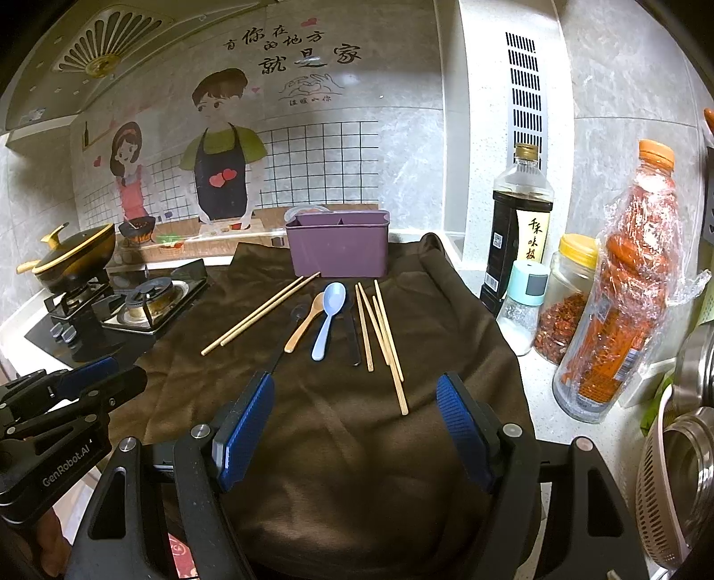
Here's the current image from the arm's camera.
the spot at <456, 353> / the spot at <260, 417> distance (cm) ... 27.7
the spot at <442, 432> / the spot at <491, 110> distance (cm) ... 43.8
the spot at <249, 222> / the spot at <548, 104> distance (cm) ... 70.4
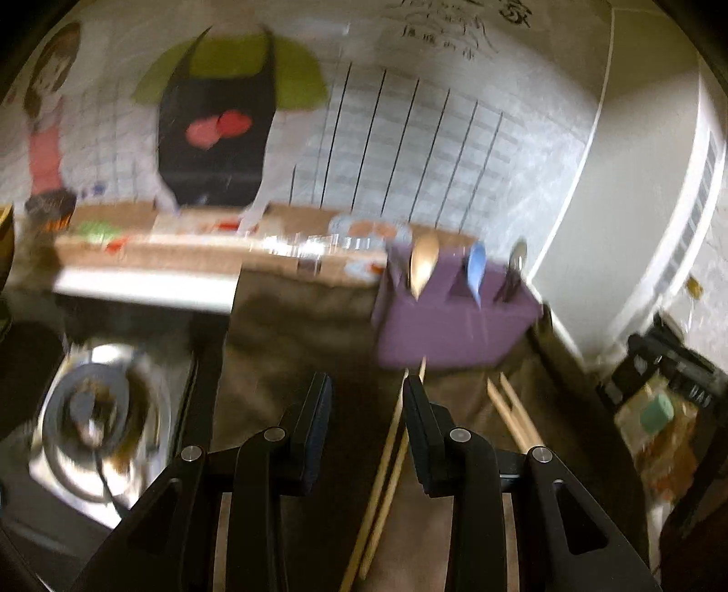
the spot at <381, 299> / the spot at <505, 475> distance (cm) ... 26.1
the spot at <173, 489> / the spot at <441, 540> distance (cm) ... 22.4
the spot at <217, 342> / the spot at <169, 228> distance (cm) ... 20.0
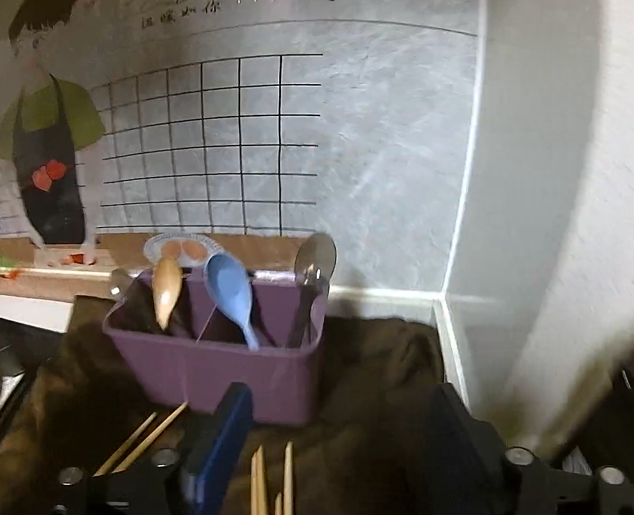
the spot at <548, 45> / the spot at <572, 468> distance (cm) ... 24.3
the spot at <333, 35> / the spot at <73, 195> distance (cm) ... 38.2
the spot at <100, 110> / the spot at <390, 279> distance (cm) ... 40.4
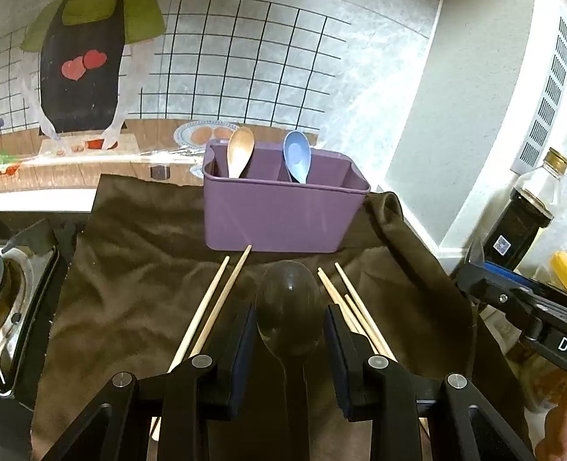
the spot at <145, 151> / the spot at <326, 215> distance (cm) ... 29.8
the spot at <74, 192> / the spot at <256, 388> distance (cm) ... 42.3
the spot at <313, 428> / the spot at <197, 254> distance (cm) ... 22.5
